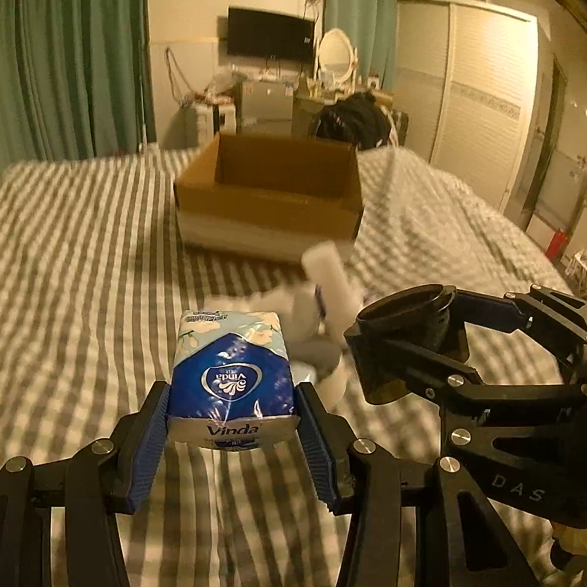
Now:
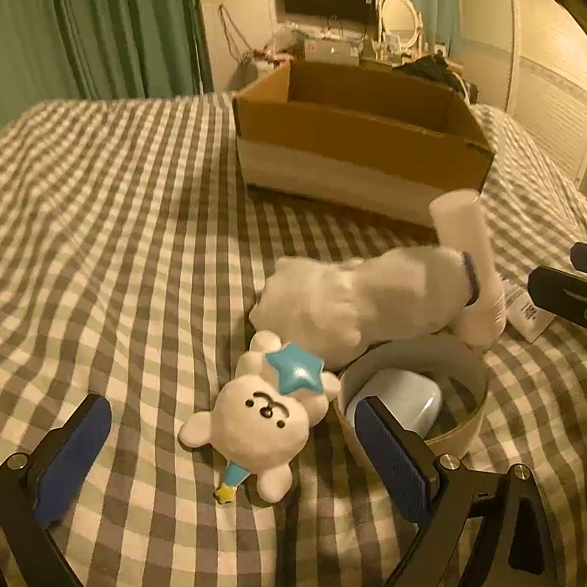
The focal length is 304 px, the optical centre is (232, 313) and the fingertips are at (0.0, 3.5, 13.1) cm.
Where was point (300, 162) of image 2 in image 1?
[222, 226]
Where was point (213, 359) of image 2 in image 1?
[166, 366]
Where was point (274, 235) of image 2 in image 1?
[204, 282]
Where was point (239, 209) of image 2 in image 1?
[179, 262]
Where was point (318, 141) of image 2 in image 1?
[234, 214]
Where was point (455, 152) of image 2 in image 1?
[332, 213]
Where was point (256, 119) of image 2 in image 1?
[190, 198]
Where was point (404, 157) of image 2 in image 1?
[295, 220]
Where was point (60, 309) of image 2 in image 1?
[71, 338]
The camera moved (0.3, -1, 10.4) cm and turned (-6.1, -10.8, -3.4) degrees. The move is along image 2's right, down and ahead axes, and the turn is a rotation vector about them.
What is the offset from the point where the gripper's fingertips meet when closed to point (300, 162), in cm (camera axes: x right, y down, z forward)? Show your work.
Same point in image 1: (222, 226)
Lens distortion: too large to triangulate
Estimated depth ~ 22.6 cm
Right of the camera ~ 5.7 cm
Down from the camera ~ -12.5 cm
From the fingertips = (right, down, depth) - fingertips = (5.7, -12.5, 22.6) - (0.0, 3.5, 13.1) = (5.7, -16.0, 9.5) cm
Between the fingers? no
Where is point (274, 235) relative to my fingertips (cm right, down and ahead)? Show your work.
Same point in image 1: (204, 282)
Lens distortion: too large to triangulate
Estimated depth ~ 25.1 cm
Right of the camera ~ 3.6 cm
Down from the camera ~ -6.6 cm
From the fingertips = (right, down, depth) - fingertips = (3.6, -6.6, 25.1) - (0.0, 3.5, 13.1) = (3.6, -10.1, 12.0) cm
Between the fingers? no
